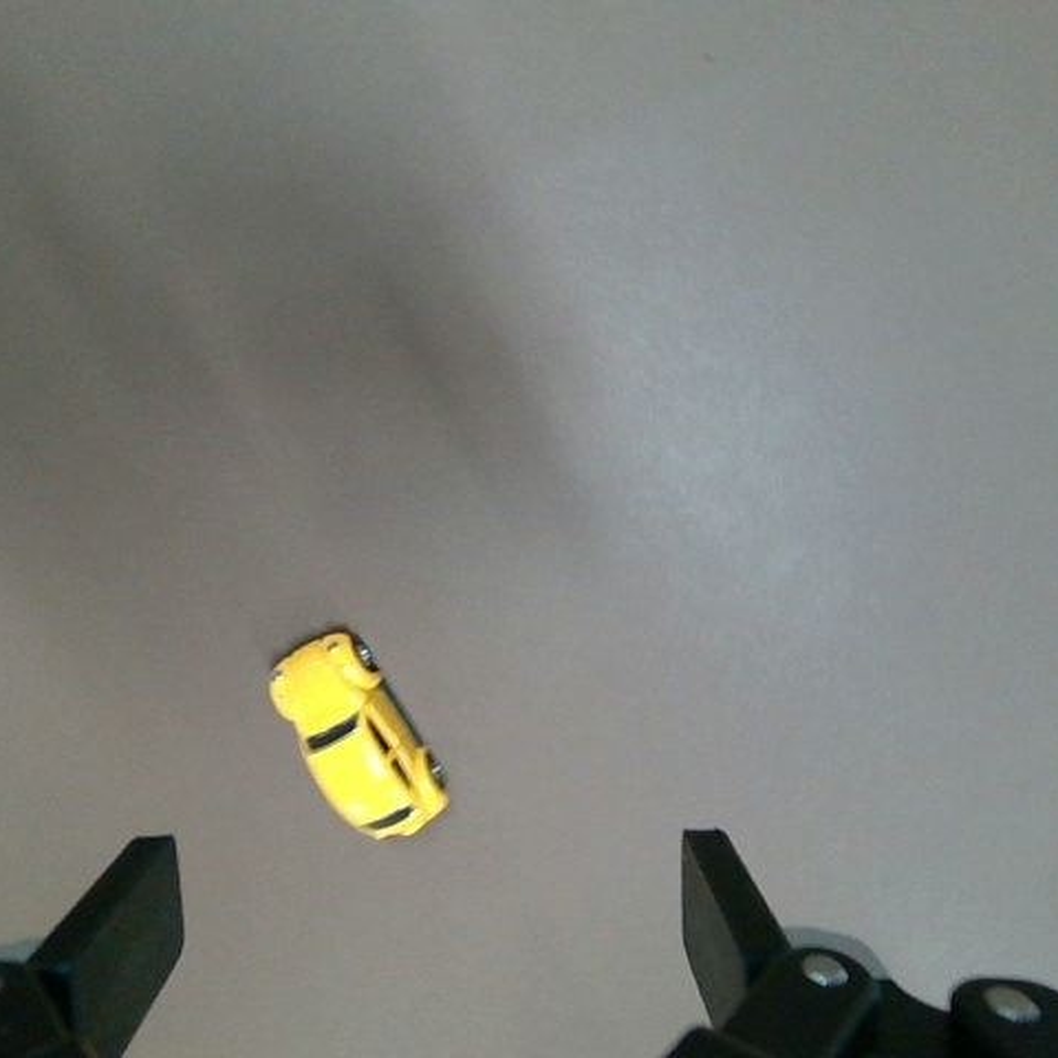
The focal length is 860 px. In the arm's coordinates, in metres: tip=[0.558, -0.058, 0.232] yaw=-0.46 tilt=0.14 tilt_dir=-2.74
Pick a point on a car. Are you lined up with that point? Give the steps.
Car: at (375, 770)
Going straight down, the gripper lands at: (509, 548)
Offset right in the picture: about -0.059 m
Offset up in the picture: about -0.095 m
Picture right, in the arm's axes = (cos(yaw), sin(yaw)) = (cos(-0.46), sin(-0.46)) = (0.896, -0.444)
Picture up, in the arm's axes = (-sin(yaw), cos(yaw)) = (0.444, 0.896)
Move = offset right * picture right + offset up * picture up = -0.059 * (0.896, -0.444) + (-0.095) * (0.444, 0.896) = (-0.095, -0.059) m
Goal = tip + move = (0.558, -0.058) + (-0.095, -0.059) = (0.463, -0.117) m
Length of the move = sqrt((-0.095)^2 + (-0.059)^2) = 0.112 m
Lined up (within 0.02 m)? 0.112 >= 0.02, so no
